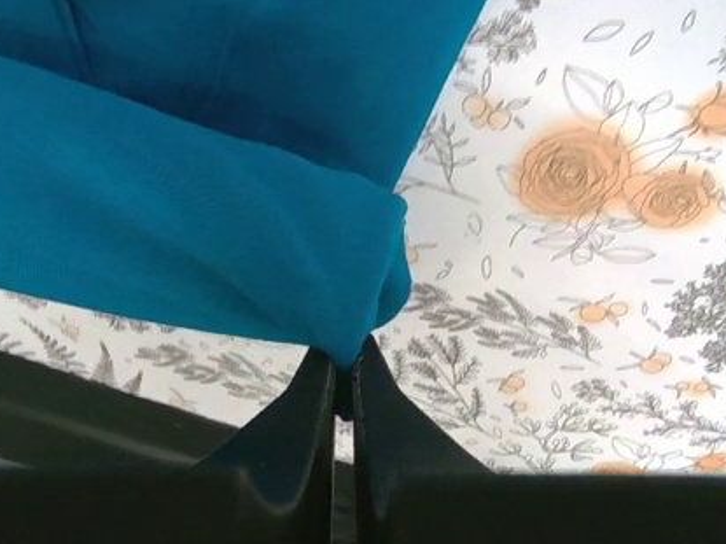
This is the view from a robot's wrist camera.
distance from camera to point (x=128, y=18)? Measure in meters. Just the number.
0.227
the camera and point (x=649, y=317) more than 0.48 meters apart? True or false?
False
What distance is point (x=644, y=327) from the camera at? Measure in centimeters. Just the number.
31.5
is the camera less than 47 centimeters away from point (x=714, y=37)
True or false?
True
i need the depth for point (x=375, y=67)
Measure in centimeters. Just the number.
22.9
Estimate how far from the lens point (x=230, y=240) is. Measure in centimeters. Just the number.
13.2
